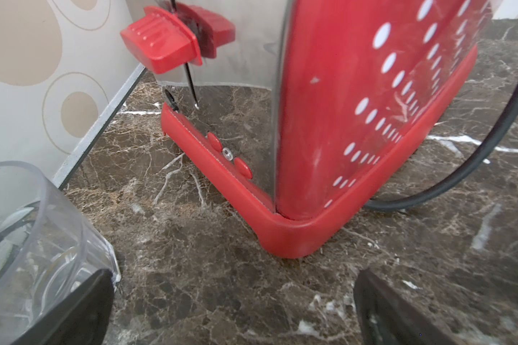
Centering the claw on the red polka-dot toaster means moving it 0.8 inches to the right and 3.2 inches up.
In the pointing direction, the distance still to close between the jaws and the red polka-dot toaster is 0.4 inches.
